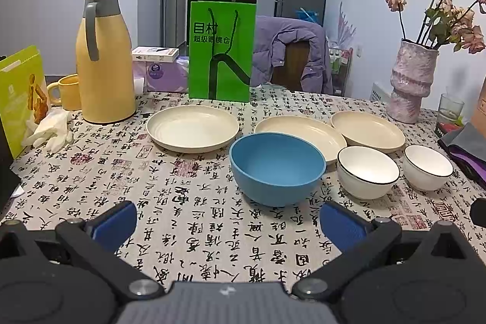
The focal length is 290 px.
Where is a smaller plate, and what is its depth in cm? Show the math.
Pixel: (182, 128)
Endpoints: (146, 129), (239, 129)
Size in pixels = 239 - 146 = 93 px
Physical size ≈ 20.8 cm
Depth = focal length * physical size / size in pixels = 290 * 20.8 / 93 = 64.9 cm
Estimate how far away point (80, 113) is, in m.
0.703
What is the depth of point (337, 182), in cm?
51.2
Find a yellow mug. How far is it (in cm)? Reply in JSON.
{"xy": [68, 99], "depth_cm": 70.9}
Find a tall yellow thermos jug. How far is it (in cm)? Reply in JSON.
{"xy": [103, 40], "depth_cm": 57.5}
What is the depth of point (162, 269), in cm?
33.0
